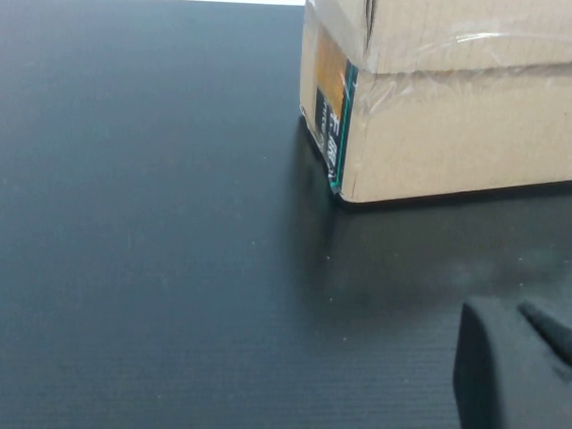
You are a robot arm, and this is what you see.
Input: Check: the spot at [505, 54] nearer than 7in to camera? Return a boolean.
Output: false
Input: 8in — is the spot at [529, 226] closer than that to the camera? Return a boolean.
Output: false
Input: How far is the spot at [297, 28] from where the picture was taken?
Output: 20.9in
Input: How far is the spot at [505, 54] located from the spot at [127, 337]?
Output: 8.8in
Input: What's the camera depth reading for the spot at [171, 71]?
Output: 18.3in
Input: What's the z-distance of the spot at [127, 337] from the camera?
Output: 10.7in
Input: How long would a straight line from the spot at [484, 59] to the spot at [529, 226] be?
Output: 4.0in
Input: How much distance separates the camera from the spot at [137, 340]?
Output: 10.7in
